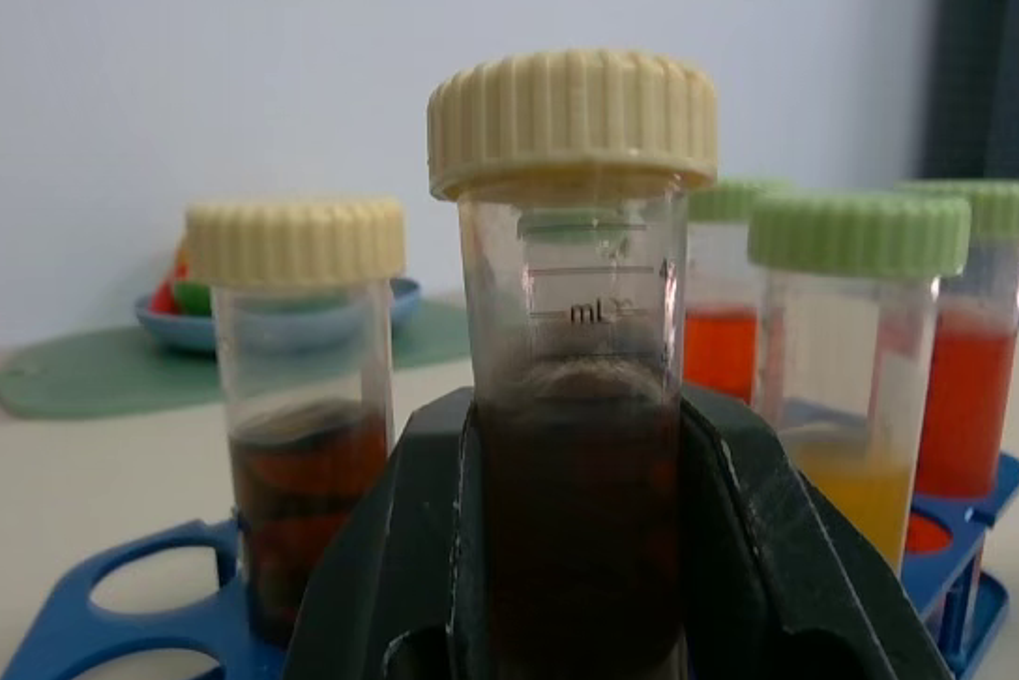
1. Along the horizontal axis of the image, is the cream cap at column 564, row 107 left or right of the pale green ribbed cap at column 860, row 235?
Left.
2. Looking at the pale green ribbed cap at column 860, row 235, would the cream cap at column 564, row 107 have to come closer to the camera or go farther from it to end up there?
Farther.
3. Is the pale green ribbed cap at column 860, row 235 narrow enough to grasp if the fingers open to 2.6 centimeters?
Yes.
